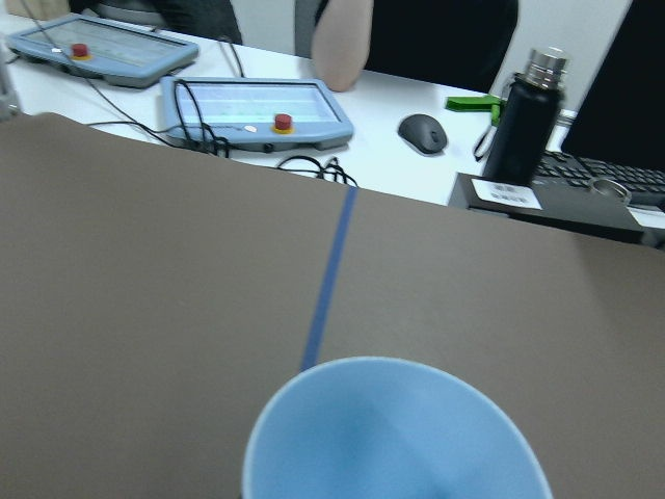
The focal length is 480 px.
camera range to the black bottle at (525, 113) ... 22.9 inches
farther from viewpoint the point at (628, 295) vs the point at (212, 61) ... The point at (212, 61)
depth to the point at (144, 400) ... 12.8 inches
